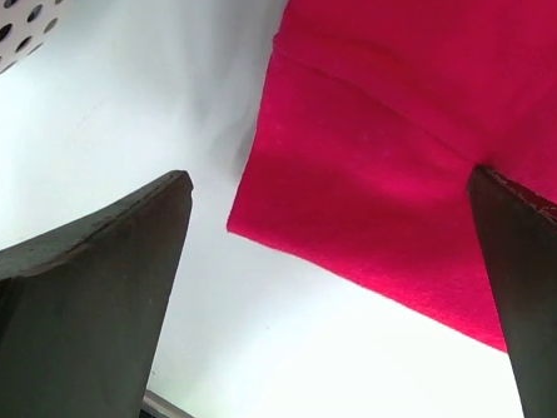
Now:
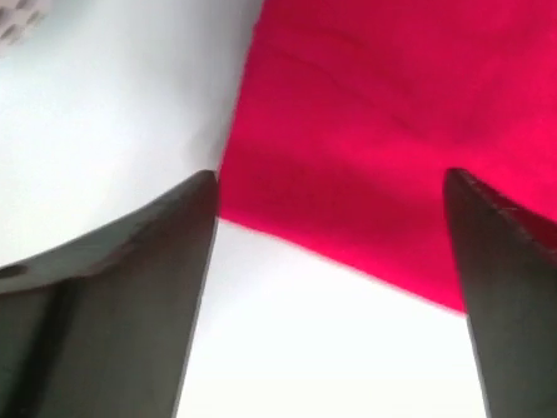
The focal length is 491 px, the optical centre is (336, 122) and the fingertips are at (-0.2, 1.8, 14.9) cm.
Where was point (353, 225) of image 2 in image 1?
[384, 249]
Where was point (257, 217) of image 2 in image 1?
[276, 235]
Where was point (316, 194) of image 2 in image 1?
[343, 215]
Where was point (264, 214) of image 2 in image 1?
[284, 232]
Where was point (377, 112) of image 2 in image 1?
[410, 128]
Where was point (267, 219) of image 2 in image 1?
[287, 237]
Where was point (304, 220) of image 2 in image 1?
[329, 241]
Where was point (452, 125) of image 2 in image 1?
[497, 146]
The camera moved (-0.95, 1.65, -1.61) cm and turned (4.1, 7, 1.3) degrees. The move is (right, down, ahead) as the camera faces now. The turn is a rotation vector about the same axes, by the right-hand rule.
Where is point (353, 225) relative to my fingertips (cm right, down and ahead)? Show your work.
Match in image 1: (384, 249)
Lens distortion: small
Without the rotation = (384, 249) rotated by (-4.1, -7, -1.3) degrees = (328, 286)
Shift in y = 286 - 225 = 61 px
Pixels from centre = 286 - 122 = 164 px
Depth = (focal length · move down - pixels from centre · move ahead) / shift = (491 · 1.65 - 164 · (-1.61)) / 61 = (810.15 - (-264.04)) / 61 = 1074.19 / 61 = 17.6 cm
Right of the camera = (x - centre x) · depth / focal length = (353 - 336) · 17.6 / 491 = 0.6 cm
Down from the camera = (y - centre y) · depth / focal length = (225 - 122) · 17.6 / 491 = 3.7 cm
Offset = (right, down, depth) - fingertips = (0.6, 3.7, 17.6) - (-0.2, 1.8, 14.9) = (0.8, 1.9, 2.7) cm
Between the fingers? no
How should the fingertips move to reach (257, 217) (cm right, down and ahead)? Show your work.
Match in image 1: (276, 235)
Lens distortion: small
Without the rotation = (276, 235) rotated by (-4.1, -7, -1.3) degrees = (215, 278)
Shift in y = 278 - 217 = 61 px
Pixels from centre = 278 - 122 = 156 px
Depth = (focal length · move down - pixels from centre · move ahead) / shift = (491 · 1.65 - 156 · (-1.61)) / 61 = (810.15 - (-251.16)) / 61 = 1061.31 / 61 = 17.4 cm
Right of the camera = (x - centre x) · depth / focal length = (257 - 336) · 17.4 / 491 = -2.8 cm
Down from the camera = (y - centre y) · depth / focal length = (217 - 122) · 17.4 / 491 = 3.4 cm
Offset = (right, down, depth) - fingertips = (-2.8, 3.4, 17.4) - (-0.2, 1.8, 14.9) = (-2.6, 1.6, 2.5) cm
Between the fingers? no
